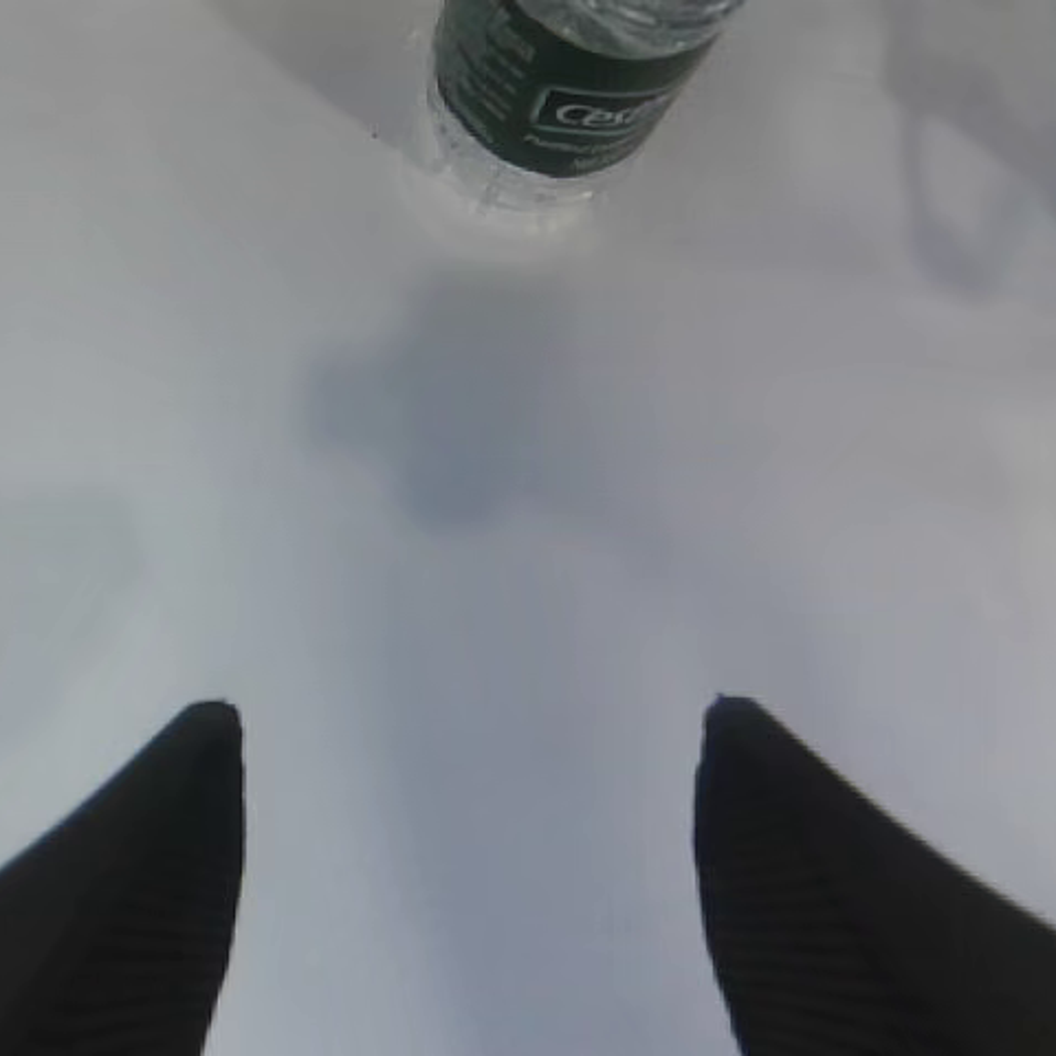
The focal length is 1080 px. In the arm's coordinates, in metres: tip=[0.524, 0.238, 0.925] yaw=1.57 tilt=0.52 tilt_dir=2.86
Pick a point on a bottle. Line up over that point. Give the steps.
Bottle: at (562, 89)
Going straight down, the gripper lands at: (377, 708)
Error right in the picture ≈ 0.026 m
Error up in the picture ≈ 0.114 m
Picture right, in the arm's axes = (cos(yaw), sin(yaw)) = (cos(1.57), sin(1.57)) = (0.001, 1.000)
Picture up, in the arm's axes = (-sin(yaw), cos(yaw)) = (-1.000, 0.001)
Move = error right × picture right + error up × picture up = 0.026 × (0.001, 1.000) + 0.114 × (-1.000, 0.001) = (-0.114, 0.026) m
New position = tip + move = (0.524, 0.238) + (-0.114, 0.026) = (0.410, 0.264) m
Length of the move = √((-0.114)² + 0.026²) = 0.117 m
Lined up before moving (within 0.02 m)? 0.117 ≥ 0.02, so no
